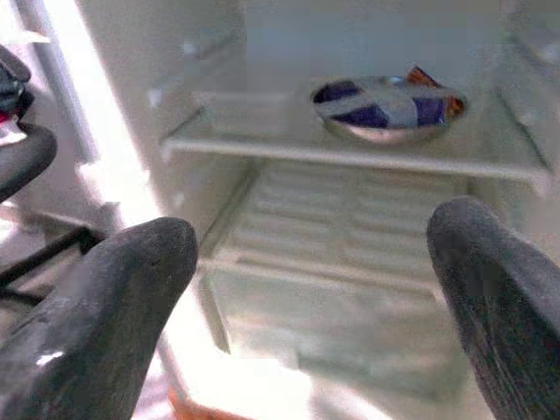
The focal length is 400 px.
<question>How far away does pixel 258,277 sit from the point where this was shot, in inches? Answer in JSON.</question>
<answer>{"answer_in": 20.0}</answer>
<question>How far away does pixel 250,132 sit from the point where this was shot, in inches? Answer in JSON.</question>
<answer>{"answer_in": 16.6}</answer>
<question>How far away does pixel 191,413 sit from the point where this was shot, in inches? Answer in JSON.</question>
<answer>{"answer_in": 26.7}</answer>
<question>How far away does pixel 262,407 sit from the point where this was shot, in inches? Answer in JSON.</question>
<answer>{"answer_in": 23.1}</answer>
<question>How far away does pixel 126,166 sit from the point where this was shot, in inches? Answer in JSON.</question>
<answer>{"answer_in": 15.2}</answer>
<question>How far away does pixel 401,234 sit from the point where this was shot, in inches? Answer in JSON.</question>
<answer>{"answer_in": 20.2}</answer>
